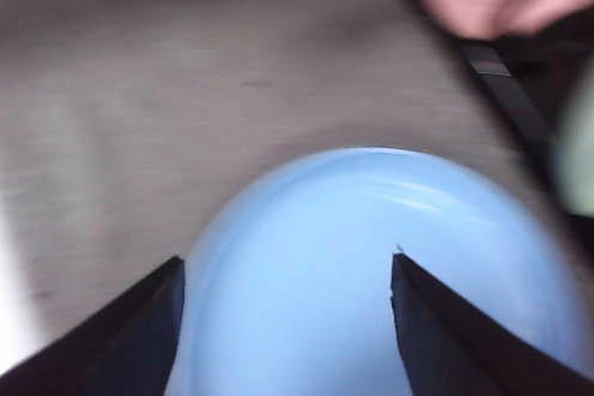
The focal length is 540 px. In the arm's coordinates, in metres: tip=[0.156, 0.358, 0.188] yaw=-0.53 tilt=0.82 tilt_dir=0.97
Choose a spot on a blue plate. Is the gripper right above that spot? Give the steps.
Blue plate: at (374, 219)
Going straight down, the gripper lands at: (261, 344)
Error right in the image ≈ 0.062 m
Error up in the image ≈ 0.066 m
Image right, in the arm's axes = (cos(yaw), sin(yaw)) = (cos(-0.53), sin(-0.53)) = (0.863, -0.506)
Image up, in the arm's axes = (-sin(yaw), cos(yaw)) = (0.506, 0.863)
Move = error right · image right + error up · image up = 0.062 · (0.863, -0.506) + 0.066 · (0.506, 0.863) = (0.087, 0.026) m
Goal = tip + move = (0.156, 0.358) + (0.087, 0.026) = (0.243, 0.384) m
Distance to move = √(0.087² + 0.026²) = 0.091 m
Lined up (within 0.02 m)? 0.091 ≥ 0.02, so no
